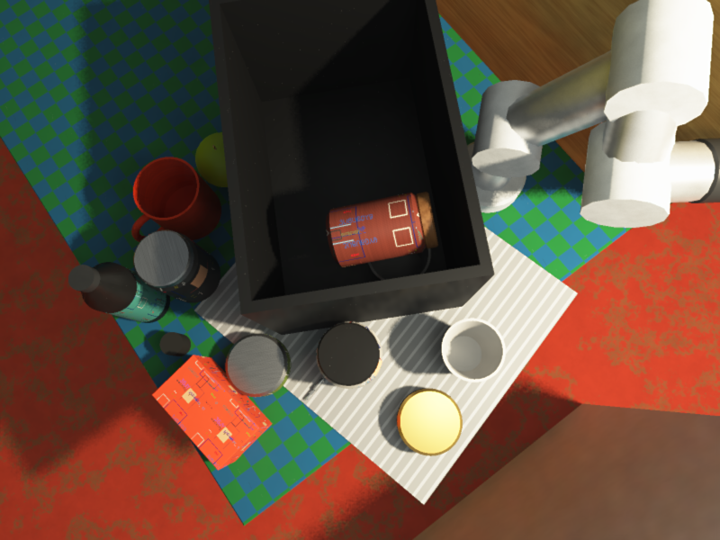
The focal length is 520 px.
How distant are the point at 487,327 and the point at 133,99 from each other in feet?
2.140

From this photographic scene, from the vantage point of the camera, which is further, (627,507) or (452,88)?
(627,507)

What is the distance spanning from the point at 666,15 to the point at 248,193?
1.441ft

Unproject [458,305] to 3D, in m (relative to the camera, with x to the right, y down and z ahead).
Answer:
(0.137, 0.049, 0.724)

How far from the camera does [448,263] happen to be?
0.728 meters

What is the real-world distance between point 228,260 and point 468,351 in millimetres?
371

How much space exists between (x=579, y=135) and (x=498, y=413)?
2.989 ft

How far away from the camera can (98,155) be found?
82.0 cm

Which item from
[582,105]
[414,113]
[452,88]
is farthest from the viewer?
[414,113]

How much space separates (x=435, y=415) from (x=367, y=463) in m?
0.929

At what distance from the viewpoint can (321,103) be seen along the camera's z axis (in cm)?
81.8

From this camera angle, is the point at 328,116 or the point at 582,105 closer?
the point at 582,105

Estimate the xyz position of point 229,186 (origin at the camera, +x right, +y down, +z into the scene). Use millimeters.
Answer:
(-140, -89, 561)

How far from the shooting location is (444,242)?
739mm

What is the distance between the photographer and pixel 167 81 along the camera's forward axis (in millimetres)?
843

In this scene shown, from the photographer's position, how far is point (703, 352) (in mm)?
1551

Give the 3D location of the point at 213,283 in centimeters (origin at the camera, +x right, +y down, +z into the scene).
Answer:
(-20.7, 1.8, 73.8)

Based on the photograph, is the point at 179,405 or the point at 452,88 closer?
the point at 452,88

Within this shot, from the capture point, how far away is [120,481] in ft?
5.065

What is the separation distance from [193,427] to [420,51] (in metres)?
0.561

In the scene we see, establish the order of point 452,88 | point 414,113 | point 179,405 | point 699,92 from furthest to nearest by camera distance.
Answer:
point 414,113 → point 179,405 → point 452,88 → point 699,92

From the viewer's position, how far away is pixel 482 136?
23.97 inches

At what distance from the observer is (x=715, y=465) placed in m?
0.780
